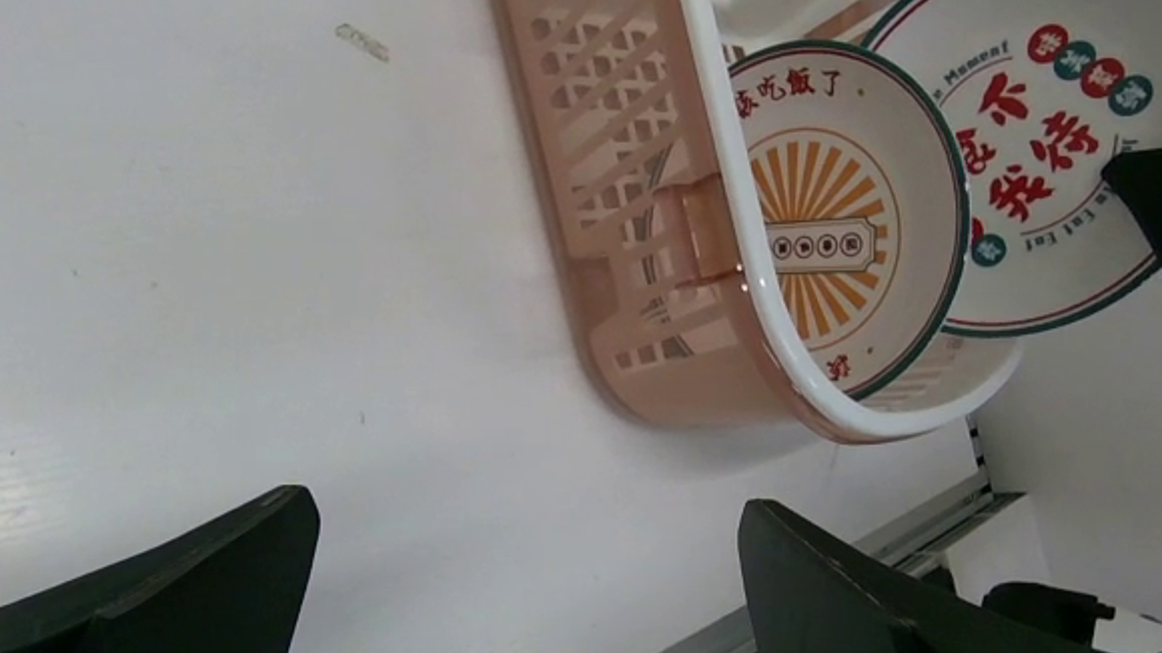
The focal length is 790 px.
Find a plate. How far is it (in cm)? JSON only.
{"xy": [856, 157], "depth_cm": 40.9}
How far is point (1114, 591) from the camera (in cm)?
76.0
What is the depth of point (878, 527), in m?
0.652
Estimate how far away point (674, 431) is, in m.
0.522
